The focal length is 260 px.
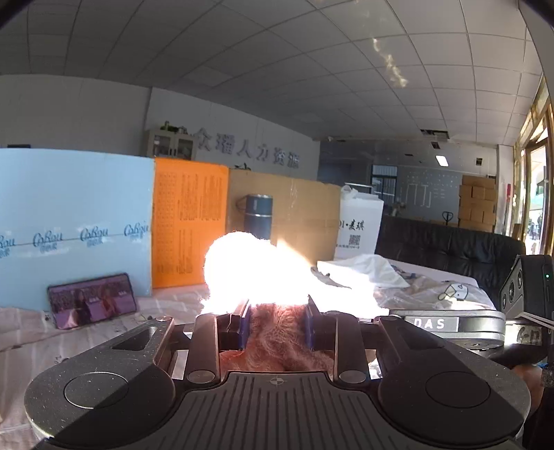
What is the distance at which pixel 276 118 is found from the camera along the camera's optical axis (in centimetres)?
498.4

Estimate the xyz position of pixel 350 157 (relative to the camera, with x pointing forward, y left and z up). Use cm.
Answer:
(613.8, -181.8, 204.5)

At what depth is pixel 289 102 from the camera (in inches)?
158.93

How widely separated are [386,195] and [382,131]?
1807 millimetres

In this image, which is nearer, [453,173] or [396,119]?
[396,119]

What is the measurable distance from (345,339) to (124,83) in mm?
4477

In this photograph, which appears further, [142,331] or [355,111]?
[355,111]

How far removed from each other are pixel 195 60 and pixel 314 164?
4.374m

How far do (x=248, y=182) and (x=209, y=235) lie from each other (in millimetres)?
164

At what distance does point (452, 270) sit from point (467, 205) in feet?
8.125

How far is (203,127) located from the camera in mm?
4136

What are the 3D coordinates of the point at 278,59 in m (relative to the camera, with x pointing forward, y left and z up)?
(2.552, -0.001, 2.141)

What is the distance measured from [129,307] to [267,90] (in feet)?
13.215

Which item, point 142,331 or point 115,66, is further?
point 115,66

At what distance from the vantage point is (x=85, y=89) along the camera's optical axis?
8.276ft

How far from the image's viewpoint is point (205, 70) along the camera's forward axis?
2.878 metres

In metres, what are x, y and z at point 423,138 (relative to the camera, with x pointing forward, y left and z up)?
(4.507, -3.043, 2.087)

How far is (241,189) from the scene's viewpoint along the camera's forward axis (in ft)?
2.052

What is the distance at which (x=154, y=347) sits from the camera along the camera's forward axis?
7.1 cm

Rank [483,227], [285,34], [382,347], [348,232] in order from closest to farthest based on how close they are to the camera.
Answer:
[382,347] → [348,232] → [285,34] → [483,227]

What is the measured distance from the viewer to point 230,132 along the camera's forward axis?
4550 mm

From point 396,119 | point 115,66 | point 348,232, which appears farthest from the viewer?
point 396,119

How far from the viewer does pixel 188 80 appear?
317.2cm
